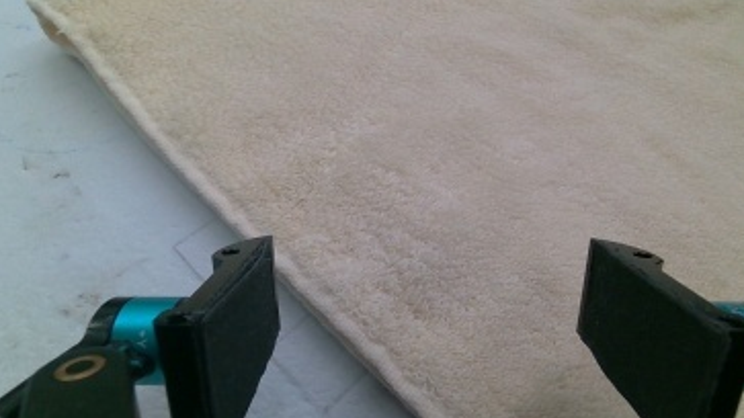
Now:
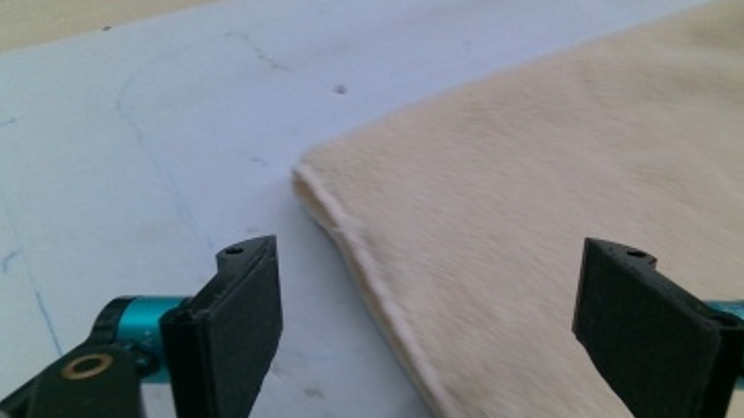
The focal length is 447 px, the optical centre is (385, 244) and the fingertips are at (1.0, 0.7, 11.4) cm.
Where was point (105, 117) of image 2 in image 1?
out of view
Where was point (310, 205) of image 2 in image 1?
[74, 56]
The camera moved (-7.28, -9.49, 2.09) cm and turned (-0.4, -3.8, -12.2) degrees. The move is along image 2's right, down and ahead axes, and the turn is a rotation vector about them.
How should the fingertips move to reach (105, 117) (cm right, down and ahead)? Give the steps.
Same point in image 1: out of view, so can't triangulate
Depth by eye ≈ 19.2 cm
Right of the camera ≈ -12.2 cm
Down from the camera ≈ -5.5 cm
Offset = (right, down, depth) − fingertips = (-12.2, -5.5, 19.2) − (1.0, 0.7, 11.4) = (-13.2, -6.2, 7.8) cm
Is that point where the fingertips would close? no
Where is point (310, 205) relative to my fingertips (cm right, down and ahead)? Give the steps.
Same point in image 1: (74, 56)
Lens distortion: small
Corrected for the turn = (74, 56) rotated by (0.4, 3.8, 12.2) degrees = (159, 3)
Parallax in y = 3 − 205 = -202 px
Pixels from centre = 3 − 244 = -241 px
Depth = (focal length × move down − pixels from centre × move ahead) ÷ parallax = (447 × (-9.49) − (-241) × 2.09) ÷ (-202) = (-4242.03 − (-503.69)) ÷ (-202) = -3738.34 ÷ (-202) = 18.5 cm
Right of the camera = (x − centre x) × depth ÷ focal length = (310 − 385) × 18.5 ÷ 447 = -3.1 cm
Down from the camera = (y − centre y) × depth ÷ focal length = (205 − 244) × 18.5 ÷ 447 = -1.6 cm
Offset = (right, down, depth) − fingertips = (-3.1, -1.6, 18.5) − (1.0, 0.7, 11.4) = (-4.1, -2.3, 7.1) cm
Is that point where the fingertips would close? no
